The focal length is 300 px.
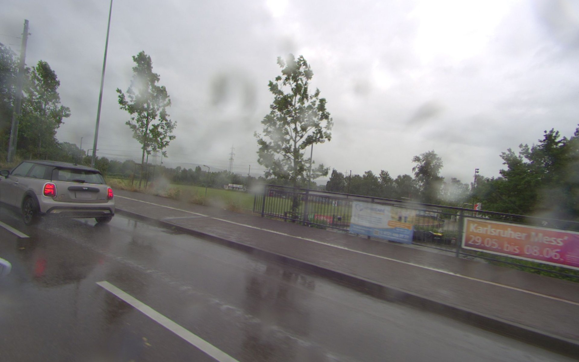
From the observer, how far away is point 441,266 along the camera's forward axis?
6719 mm

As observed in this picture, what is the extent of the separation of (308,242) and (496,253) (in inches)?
187

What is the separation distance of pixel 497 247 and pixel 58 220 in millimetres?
10117

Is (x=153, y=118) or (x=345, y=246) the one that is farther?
(x=153, y=118)

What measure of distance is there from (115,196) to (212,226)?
2.70m

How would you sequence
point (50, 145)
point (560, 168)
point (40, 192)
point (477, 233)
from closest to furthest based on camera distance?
1. point (40, 192)
2. point (477, 233)
3. point (560, 168)
4. point (50, 145)

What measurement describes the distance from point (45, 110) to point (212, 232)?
24.5m

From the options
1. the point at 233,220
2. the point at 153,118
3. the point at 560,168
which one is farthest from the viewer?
the point at 560,168

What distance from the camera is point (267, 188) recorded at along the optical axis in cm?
1205

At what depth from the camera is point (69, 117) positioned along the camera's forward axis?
993 inches

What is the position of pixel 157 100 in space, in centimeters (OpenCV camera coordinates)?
(-805, -515, 1805)

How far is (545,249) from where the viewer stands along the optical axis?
6.94m

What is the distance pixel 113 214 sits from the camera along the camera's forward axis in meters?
7.06

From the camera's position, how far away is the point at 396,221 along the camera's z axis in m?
8.98

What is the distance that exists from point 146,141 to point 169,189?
3.37 meters

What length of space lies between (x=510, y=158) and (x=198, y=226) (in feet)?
111

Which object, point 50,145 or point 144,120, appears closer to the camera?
point 144,120

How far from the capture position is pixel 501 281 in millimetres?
5917

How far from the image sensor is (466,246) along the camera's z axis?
7888 mm

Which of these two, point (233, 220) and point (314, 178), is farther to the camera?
point (314, 178)

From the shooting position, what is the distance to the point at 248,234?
8.11 meters

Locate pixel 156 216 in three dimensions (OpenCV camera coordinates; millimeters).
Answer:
(-4393, 847, 9730)

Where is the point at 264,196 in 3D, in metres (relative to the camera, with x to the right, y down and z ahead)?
(-1.07, 0.29, 12.04)
